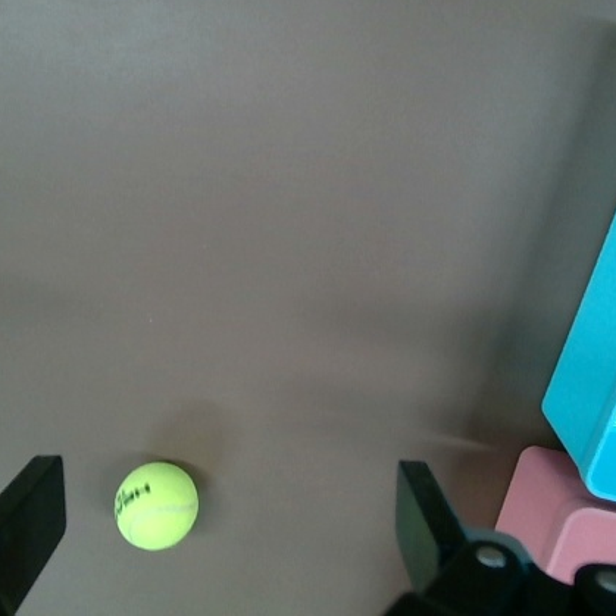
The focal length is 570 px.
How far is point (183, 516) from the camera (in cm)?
43.3
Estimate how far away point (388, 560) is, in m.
0.491
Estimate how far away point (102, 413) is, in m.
0.478
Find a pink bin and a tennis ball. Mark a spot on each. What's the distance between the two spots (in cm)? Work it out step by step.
Pink bin: at (549, 497), depth ~ 39.5 cm
Tennis ball: at (156, 499), depth ~ 42.7 cm
Gap across the image ~ 28.1 cm
Depth gap = 42.7 - 39.5 = 3.2 cm
Straight-line distance = sqrt(gap across the image**2 + depth gap**2) = sqrt(28.1**2 + 3.2**2) = 28.3 cm
